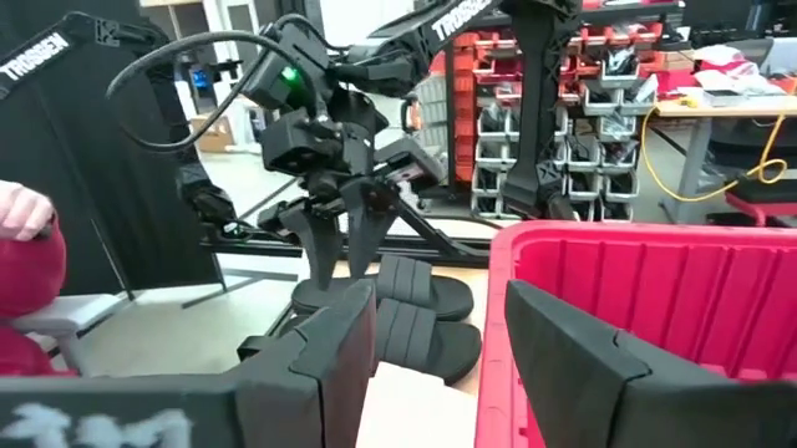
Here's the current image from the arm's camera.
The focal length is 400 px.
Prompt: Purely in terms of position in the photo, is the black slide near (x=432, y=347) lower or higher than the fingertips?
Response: lower

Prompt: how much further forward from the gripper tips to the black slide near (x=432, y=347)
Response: 29.7cm

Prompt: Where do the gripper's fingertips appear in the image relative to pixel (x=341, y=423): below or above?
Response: above

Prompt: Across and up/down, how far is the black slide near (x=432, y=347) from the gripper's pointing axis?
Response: 2.6cm right, then 24.6cm down

